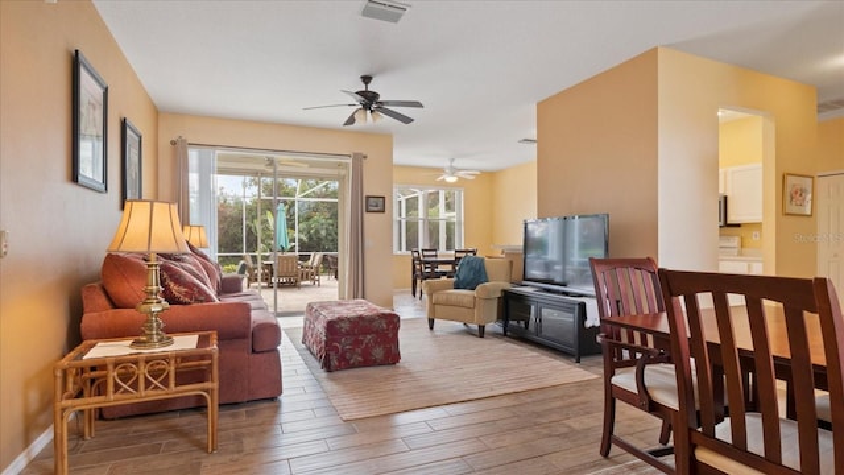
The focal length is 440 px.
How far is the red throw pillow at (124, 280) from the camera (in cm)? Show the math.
Endpoints: (123, 253), (123, 308)
True size: about 32.7 cm
Size in the image = 308 - 253 = 55 px
Distance from the camera = focal length * true size / size in the image = 440 * 32.7 / 55 = 261.6 cm
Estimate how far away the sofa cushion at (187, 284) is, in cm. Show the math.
Endpoints: (162, 260), (213, 302)
True size: about 42.7 cm
Size in the image = sqrt((213 - 162)^2 + (302 - 260)^2) = 66 px
Distance from the camera = focal length * true size / size in the image = 440 * 42.7 / 66 = 284.7 cm
